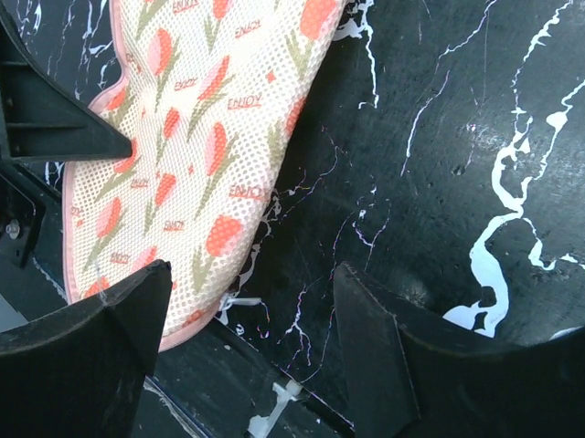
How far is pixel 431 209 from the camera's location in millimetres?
196

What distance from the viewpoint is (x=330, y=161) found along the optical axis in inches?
8.72

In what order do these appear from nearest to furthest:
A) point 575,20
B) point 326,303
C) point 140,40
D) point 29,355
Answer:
point 29,355, point 575,20, point 326,303, point 140,40

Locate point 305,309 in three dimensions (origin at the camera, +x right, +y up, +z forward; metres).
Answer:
(0.007, -0.052, 0.226)

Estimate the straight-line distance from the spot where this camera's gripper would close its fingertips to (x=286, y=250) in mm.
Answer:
85

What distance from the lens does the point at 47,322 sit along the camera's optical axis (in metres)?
0.08

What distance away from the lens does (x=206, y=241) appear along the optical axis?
0.639 feet

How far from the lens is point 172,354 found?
0.28 meters

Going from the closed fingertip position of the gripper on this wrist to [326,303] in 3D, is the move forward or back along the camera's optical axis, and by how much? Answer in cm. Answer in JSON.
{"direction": "forward", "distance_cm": 7.1}

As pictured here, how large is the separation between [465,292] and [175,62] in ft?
0.72

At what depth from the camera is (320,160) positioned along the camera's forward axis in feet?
0.74

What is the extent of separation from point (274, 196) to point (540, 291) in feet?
0.46

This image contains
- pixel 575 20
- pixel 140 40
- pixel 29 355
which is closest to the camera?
pixel 29 355

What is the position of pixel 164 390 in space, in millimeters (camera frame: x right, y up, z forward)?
(-92, -123, 278)

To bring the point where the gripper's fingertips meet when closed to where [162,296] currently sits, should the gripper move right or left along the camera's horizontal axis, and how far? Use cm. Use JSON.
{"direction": "left", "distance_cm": 2.9}

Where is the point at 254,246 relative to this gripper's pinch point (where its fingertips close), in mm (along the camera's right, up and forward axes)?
(-7, 2, 95)

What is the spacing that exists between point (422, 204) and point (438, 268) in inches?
1.25

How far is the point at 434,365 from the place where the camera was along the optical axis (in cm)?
6.2

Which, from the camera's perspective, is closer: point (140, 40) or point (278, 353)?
point (278, 353)

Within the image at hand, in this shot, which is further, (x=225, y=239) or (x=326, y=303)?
(x=326, y=303)

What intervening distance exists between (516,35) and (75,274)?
11.63 inches

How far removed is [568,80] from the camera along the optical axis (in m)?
0.17

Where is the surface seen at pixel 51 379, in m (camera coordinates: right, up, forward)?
(-0.041, -0.027, 0.065)

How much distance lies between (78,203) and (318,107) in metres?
0.19

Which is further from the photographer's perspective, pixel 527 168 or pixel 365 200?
pixel 365 200

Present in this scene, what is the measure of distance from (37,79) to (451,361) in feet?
0.94

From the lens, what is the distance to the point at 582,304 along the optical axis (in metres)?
0.17
